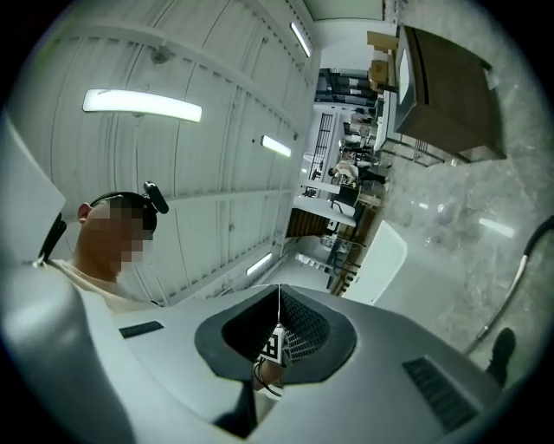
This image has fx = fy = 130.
Query: How far does the spot at pixel (389, 172) lie from the point of view of this shot?
A. 264cm
B. 436cm
C. 96cm
D. 159cm
Result: A
Query: By what amount is the spot at pixel (331, 215) deeper than the spot at pixel (390, 199)?
A. 116cm
B. 183cm
Result: B
Query: Depth to the spot at pixel (183, 133), please.
A. 29cm
B. 15cm
C. 59cm
D. 120cm
Result: D
Query: Could you estimate how far the spot at pixel (192, 210) is from the camera?
A. 113cm
B. 170cm
Result: B
